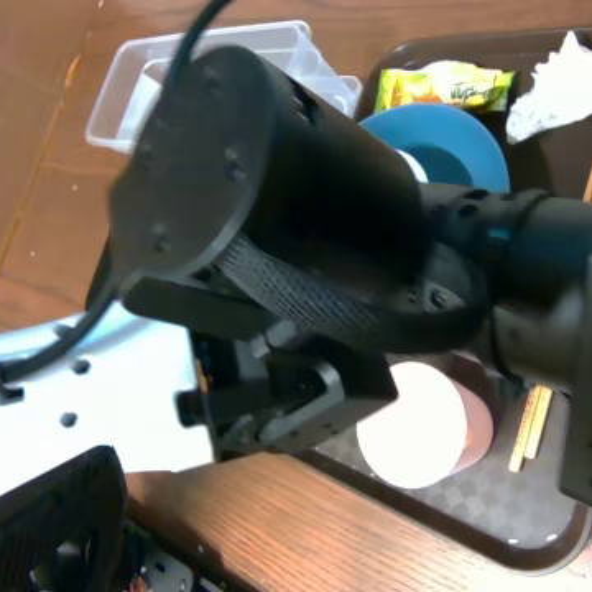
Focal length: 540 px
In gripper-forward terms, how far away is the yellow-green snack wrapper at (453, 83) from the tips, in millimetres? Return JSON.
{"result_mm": 438}
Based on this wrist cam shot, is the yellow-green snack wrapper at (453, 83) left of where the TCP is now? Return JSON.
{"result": false}
